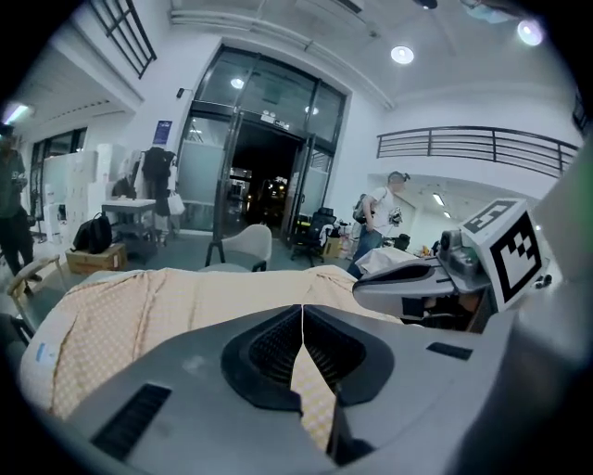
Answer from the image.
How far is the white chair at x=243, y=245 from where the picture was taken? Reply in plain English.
Seen from the camera, the white chair at x=243, y=245 lies at a depth of 114 centimeters.
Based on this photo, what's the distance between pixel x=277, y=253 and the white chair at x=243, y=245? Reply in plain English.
Measured point to point, pixel x=277, y=253 and the white chair at x=243, y=245 are 151 centimeters apart.
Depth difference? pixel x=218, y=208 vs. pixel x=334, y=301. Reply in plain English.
The extra depth of pixel x=218, y=208 over pixel x=334, y=301 is 173 centimeters.
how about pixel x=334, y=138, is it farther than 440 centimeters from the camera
no
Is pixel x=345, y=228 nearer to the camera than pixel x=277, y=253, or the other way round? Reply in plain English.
Weighing pixel x=277, y=253 against pixel x=345, y=228 for camera distance, the nearer is pixel x=277, y=253.
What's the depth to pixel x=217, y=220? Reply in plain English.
The camera is separated from pixel x=217, y=220 by 225 centimeters.
